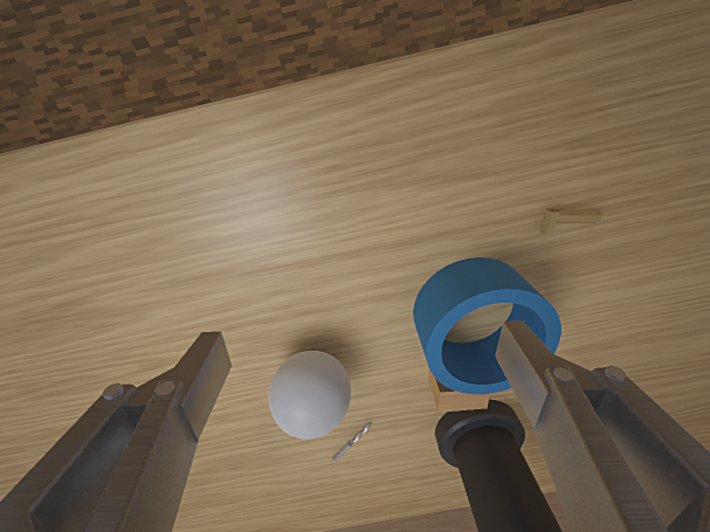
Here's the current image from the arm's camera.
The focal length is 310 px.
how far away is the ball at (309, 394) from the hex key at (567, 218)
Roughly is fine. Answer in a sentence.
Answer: The hex key at (567, 218) and the ball at (309, 394) sit about 227 mm from each other.
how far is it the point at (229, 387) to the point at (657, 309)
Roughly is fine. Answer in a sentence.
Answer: The actual distance between the point at (229, 387) and the point at (657, 309) is close to 397 mm.
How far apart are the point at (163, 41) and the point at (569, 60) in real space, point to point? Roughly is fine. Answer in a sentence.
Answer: Going straight from the point at (163, 41) to the point at (569, 60) covers 1129 mm.
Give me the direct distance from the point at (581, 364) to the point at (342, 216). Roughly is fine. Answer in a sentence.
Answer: The Euclidean distance from the point at (581, 364) to the point at (342, 216) measures 276 mm.
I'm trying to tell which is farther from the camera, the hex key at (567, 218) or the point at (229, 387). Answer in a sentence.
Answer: Seen from the camera, of the hex key at (567, 218) and the point at (229, 387) the further one is the point at (229, 387).
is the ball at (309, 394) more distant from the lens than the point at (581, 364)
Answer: no
